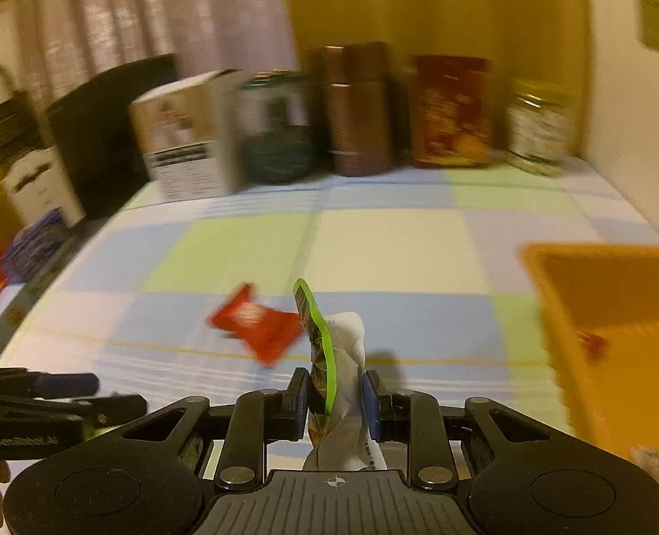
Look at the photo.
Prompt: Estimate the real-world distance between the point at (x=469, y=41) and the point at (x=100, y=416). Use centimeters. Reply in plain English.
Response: Going straight from the point at (x=469, y=41) to the point at (x=100, y=416) covers 61.1 centimeters.

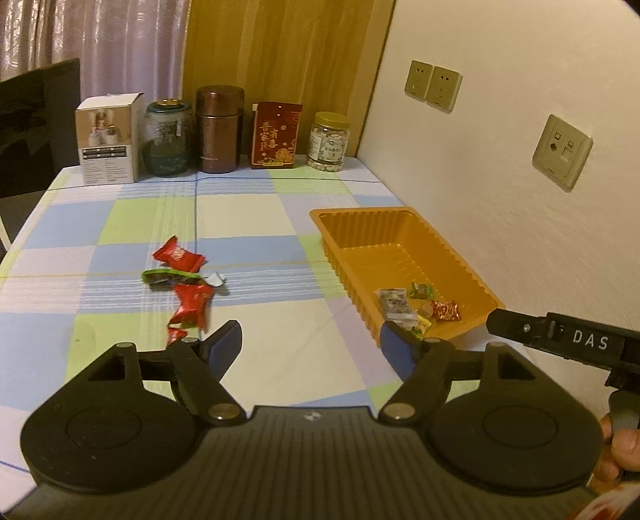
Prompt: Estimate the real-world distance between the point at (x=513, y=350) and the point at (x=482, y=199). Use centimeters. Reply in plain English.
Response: Going straight from the point at (x=513, y=350) to the point at (x=482, y=199) covers 47.7 centimeters.

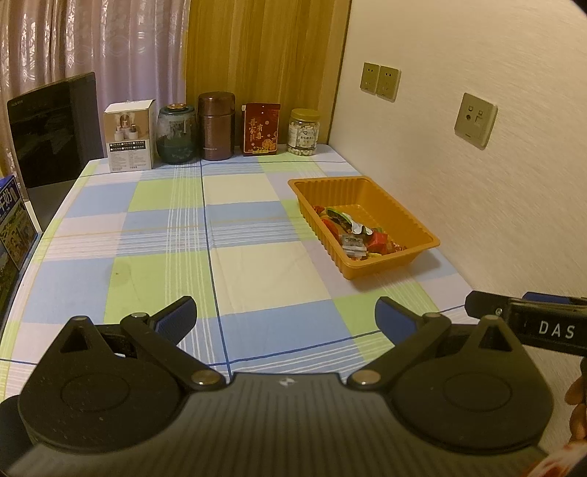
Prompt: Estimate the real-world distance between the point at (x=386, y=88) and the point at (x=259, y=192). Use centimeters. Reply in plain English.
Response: Going straight from the point at (x=386, y=88) to the point at (x=259, y=192) covers 44.1 centimeters.

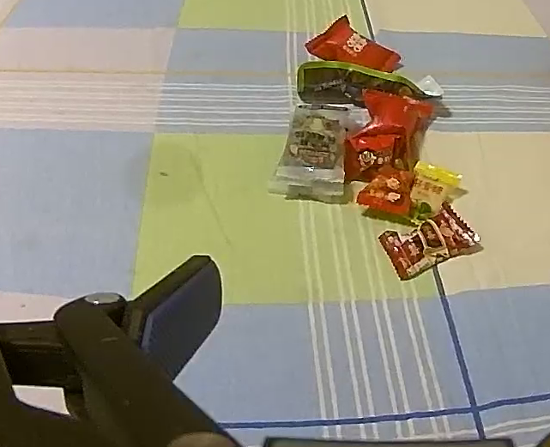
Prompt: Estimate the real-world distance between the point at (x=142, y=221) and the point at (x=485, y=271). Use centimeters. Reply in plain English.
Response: Going straight from the point at (x=142, y=221) to the point at (x=485, y=271) covers 21.1 centimeters.

